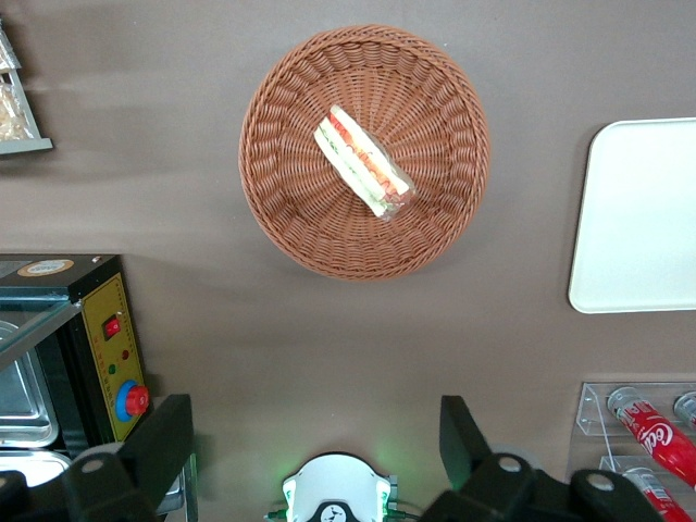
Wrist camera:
Question: Which is the more faraway one, the sandwich at <361, 163> or the cream tray at <642, 218>?
Answer: The cream tray

Question: What distance is the round reddish-brown wicker basket at <295, 218> from the camera at?
Answer: Roughly 560 mm

Question: Next: the spot at pixel <221, 230> or the spot at pixel <236, 458>, which is closer to the camera?
Answer: The spot at pixel <221, 230>

Question: How far is the spot at pixel <628, 212> from where the picture was taken?
Answer: Roughly 564 mm

Question: the depth at the spot at pixel <237, 475>?
Answer: Roughly 747 mm

